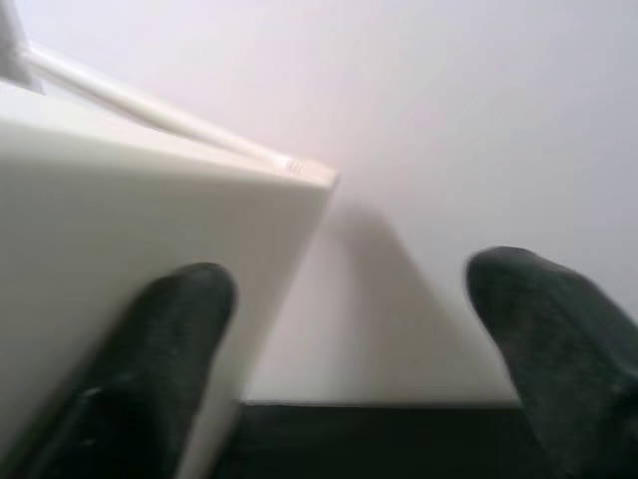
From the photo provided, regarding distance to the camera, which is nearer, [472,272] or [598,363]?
[598,363]

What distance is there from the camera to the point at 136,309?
6.6 centimetres

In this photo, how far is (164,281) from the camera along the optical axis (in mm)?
76

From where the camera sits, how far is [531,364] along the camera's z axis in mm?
73

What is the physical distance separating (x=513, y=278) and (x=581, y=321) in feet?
0.06

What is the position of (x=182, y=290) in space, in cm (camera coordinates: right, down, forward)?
(-2.5, 1.1, 7.5)

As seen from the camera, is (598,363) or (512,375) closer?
(598,363)

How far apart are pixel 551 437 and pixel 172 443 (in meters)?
0.07

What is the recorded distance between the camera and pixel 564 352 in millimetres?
64

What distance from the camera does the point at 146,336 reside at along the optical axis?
0.195ft

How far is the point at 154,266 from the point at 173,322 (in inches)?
0.75

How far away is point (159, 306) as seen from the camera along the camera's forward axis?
0.221 feet

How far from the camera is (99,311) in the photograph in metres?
0.07

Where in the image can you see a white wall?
(449, 120)

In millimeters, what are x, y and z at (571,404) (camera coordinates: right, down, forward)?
(40, 27, 64)

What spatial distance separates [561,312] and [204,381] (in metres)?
0.06

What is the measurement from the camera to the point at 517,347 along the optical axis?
77mm
